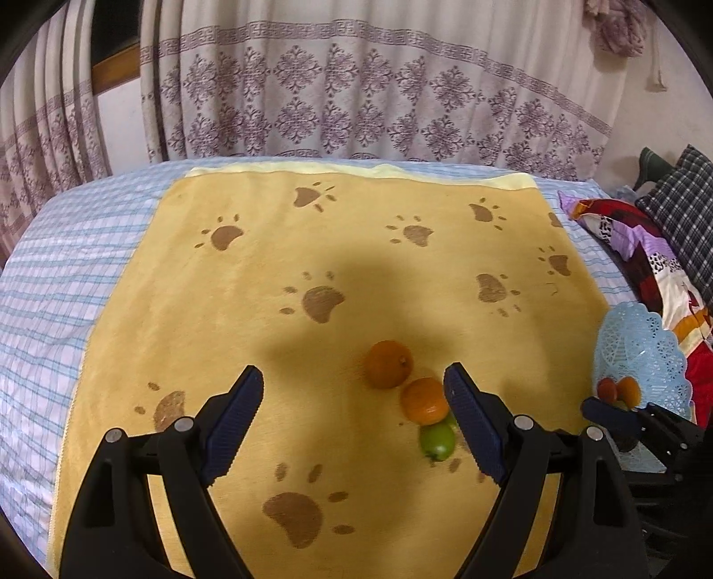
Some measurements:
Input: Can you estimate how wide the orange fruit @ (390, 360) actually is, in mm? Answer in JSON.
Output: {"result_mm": 38}
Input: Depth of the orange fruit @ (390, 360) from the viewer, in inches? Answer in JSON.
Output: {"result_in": 7.9}
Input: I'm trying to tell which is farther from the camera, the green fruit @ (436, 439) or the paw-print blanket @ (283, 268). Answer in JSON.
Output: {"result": "paw-print blanket"}
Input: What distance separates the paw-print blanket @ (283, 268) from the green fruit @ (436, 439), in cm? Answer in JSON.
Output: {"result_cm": 21.7}
